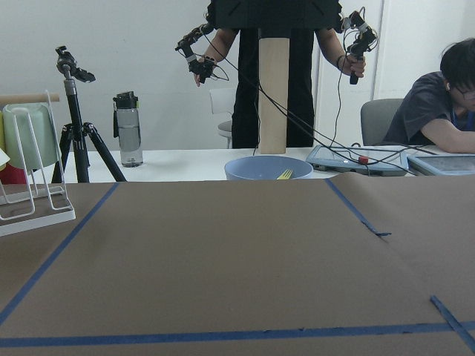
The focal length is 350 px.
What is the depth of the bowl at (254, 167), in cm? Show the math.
Actual size ≈ 19.7 cm
Opposite edges: (224, 167), (312, 167)
Size in pixels = 312 − 224 = 88 px
Distance from the camera = focal length × actual size ÷ size in pixels = 350 × 19.7 ÷ 88 = 78.4 cm
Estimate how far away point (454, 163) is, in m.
1.013
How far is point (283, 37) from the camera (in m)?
1.130
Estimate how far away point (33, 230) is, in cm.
47.1
